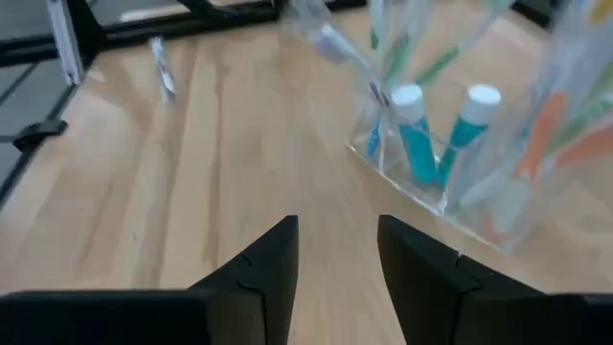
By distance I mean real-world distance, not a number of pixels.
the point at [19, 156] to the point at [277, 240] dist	0.445 meters
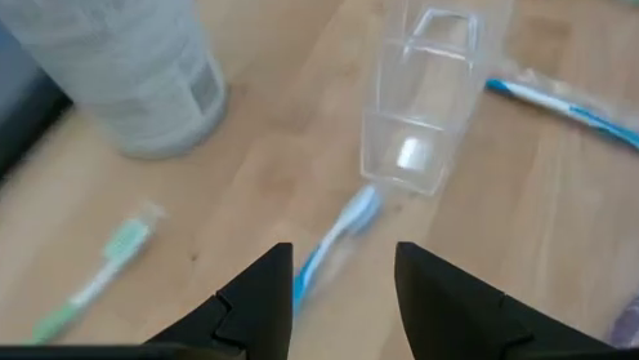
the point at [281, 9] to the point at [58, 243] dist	0.266 meters
